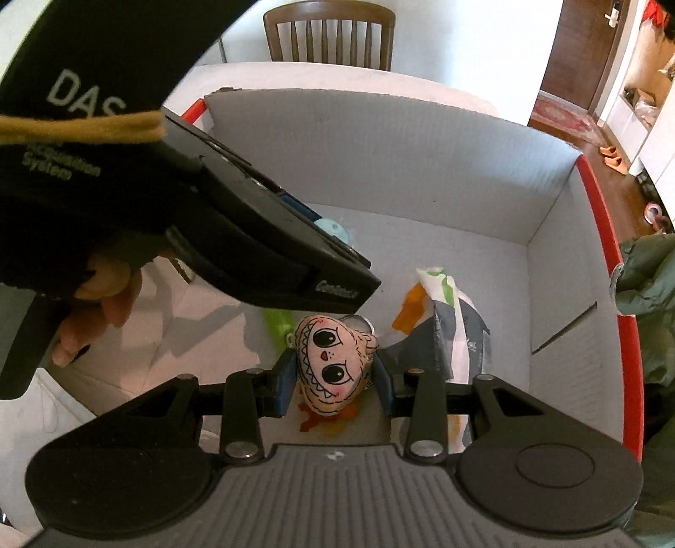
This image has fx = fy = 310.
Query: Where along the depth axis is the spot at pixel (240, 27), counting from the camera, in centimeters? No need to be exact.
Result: 93
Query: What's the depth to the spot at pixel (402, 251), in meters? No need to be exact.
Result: 0.24
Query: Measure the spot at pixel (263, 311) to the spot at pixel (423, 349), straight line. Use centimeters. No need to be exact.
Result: 11
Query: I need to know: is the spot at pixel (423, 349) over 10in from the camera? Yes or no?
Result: No
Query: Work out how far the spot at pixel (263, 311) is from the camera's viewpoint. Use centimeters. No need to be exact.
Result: 21
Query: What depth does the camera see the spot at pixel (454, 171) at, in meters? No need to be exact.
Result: 0.20
